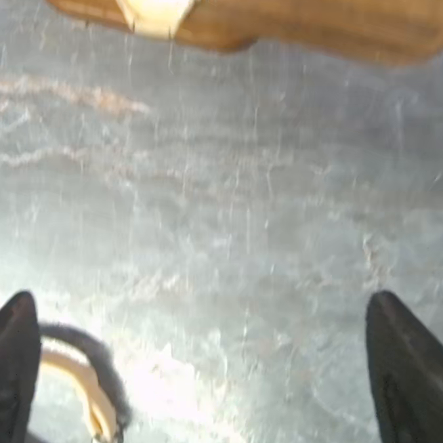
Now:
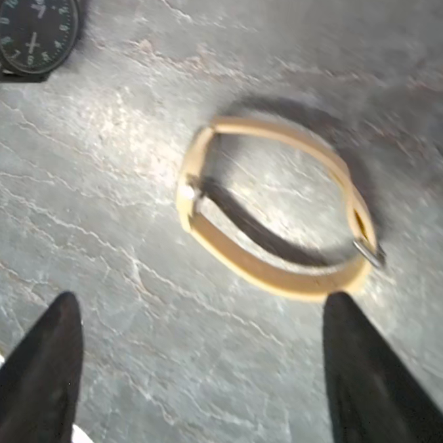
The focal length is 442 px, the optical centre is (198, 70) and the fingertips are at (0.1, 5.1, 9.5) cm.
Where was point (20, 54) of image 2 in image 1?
out of view
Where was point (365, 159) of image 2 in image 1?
[108, 361]
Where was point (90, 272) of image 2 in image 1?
out of view
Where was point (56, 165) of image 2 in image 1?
out of view
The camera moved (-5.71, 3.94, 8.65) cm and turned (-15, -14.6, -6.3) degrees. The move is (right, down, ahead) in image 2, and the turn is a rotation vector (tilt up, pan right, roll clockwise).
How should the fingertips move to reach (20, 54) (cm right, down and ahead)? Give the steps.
Match in image 1: out of view, so can't triangulate
Depth by eye ≈ 17.6 cm
Right of the camera = (x - centre x) × depth / focal length = (20 - 198) × 17.6 / 442 = -7.1 cm
Down from the camera = (y - centre y) × depth / focal length = (54 - 70) × 17.6 / 442 = -0.6 cm
From the fingertips = (right, down, depth) - fingertips = (-7.1, -0.6, 17.6) - (0.1, 5.1, 9.5) = (-7.2, -5.7, 8.1) cm
Between the fingers? no
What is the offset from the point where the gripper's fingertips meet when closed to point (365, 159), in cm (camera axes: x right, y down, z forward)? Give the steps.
Match in image 1: (108, 361)
Lens distortion: small
With the camera's turn undone = (108, 361) rotated by (15, 14.6, 6.3) degrees = (205, 208)
Shift in x = 205 - 365 = -160 px
Pixels from centre = 205 - 198 = 7 px
Depth = (focal length × move right - pixels from centre × move ahead) / shift = (442 × (-5.71) - 7 × 8.65) / (-160) = (-2523.82 - 60.55) / (-160) = -2584.37 / (-160) = 16.2 cm
Right of the camera ≈ 6.1 cm
Down from the camera ≈ 3.0 cm
From the fingertips = (right, down, depth) - fingertips = (6.1, 3.0, 16.2) - (0.1, 5.1, 9.5) = (6.0, -2.1, 6.7) cm
Between the fingers? no
